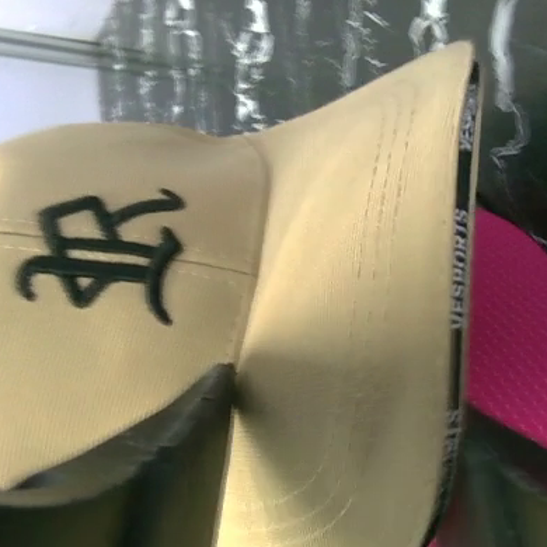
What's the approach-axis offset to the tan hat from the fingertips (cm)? 2.0
